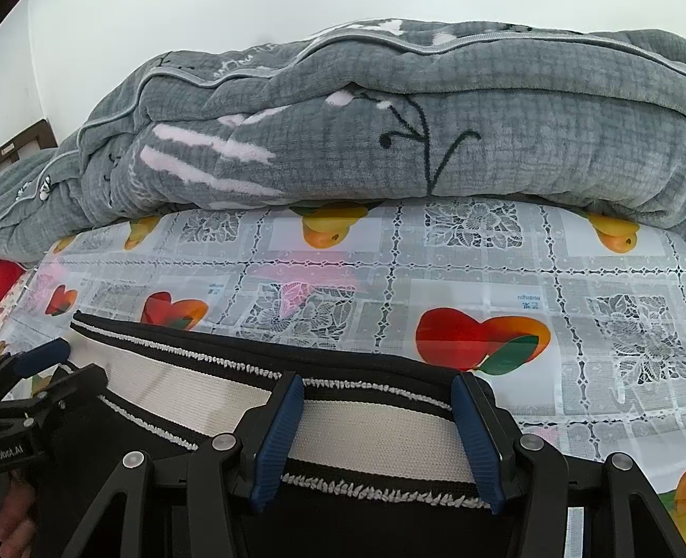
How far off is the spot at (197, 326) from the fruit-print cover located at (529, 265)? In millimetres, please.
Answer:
253
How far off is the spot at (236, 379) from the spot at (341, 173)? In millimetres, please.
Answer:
164
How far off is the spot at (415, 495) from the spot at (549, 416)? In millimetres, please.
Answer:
93
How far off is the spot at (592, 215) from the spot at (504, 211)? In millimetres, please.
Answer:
79
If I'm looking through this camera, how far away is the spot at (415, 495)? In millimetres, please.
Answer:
85
